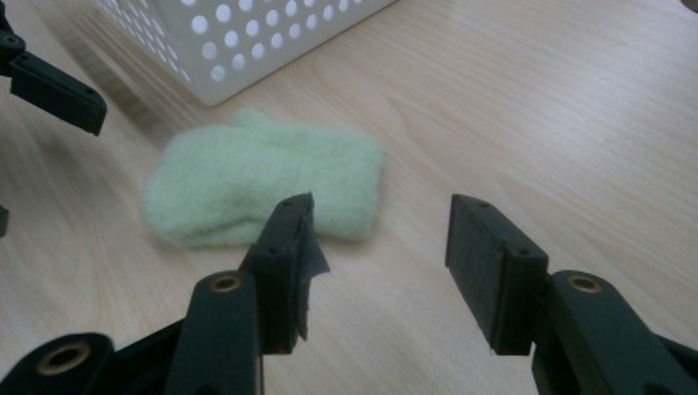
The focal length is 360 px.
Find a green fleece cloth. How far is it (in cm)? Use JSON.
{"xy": [231, 168], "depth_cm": 16.7}
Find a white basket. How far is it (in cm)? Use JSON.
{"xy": [221, 41], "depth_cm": 20.5}
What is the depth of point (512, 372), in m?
0.139
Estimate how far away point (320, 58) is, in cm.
25.6
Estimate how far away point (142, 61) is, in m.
0.264
